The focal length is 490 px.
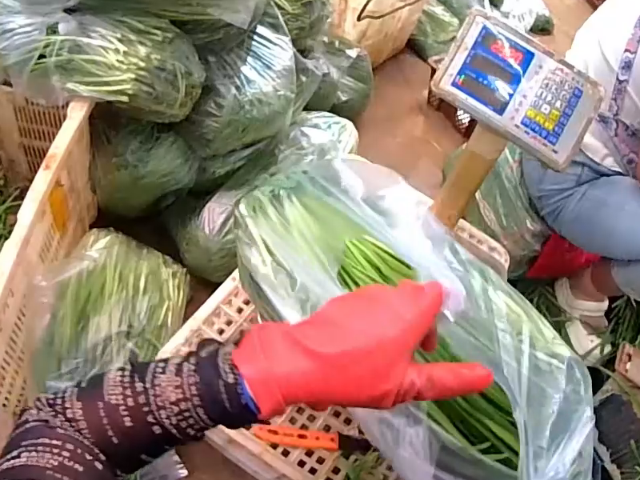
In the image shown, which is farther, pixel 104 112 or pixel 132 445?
pixel 104 112

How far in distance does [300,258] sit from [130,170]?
37.8 centimetres

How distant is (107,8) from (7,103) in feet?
0.923

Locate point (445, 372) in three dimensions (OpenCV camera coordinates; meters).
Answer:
(0.080, 0.084, 0.296)

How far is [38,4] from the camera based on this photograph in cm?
59.7

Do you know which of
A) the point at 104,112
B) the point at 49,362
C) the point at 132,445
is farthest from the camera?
the point at 104,112

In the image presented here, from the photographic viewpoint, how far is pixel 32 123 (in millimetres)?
782

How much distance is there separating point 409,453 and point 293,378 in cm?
20.4

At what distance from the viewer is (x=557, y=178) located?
879 mm

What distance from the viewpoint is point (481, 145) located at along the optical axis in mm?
769

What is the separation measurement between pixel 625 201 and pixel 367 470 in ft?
1.968

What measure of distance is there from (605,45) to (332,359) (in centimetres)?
80.2

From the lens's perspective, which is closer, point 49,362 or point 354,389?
point 354,389

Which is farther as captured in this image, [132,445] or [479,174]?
[479,174]

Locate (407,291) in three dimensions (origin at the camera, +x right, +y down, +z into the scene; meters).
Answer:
(0.058, 0.035, 0.323)

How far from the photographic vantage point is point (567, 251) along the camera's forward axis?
0.971 meters

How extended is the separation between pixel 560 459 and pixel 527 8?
1.859m

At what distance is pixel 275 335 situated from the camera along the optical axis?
0.305 metres

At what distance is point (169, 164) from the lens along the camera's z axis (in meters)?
0.775

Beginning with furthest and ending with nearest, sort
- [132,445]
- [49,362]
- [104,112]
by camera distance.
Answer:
[104,112]
[49,362]
[132,445]

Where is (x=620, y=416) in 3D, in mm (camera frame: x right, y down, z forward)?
(606, 366, 805)

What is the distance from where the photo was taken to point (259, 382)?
284mm

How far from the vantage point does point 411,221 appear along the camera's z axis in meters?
0.452
